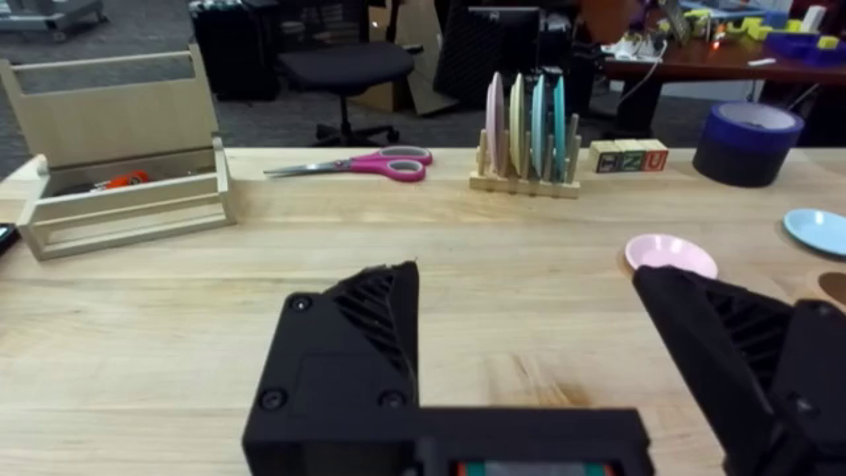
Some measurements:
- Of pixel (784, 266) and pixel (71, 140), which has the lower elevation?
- Pixel (784, 266).
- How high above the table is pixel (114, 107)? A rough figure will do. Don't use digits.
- Ten centimetres.
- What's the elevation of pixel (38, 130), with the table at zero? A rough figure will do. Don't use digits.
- Eight centimetres.
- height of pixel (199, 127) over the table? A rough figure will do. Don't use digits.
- Six centimetres.
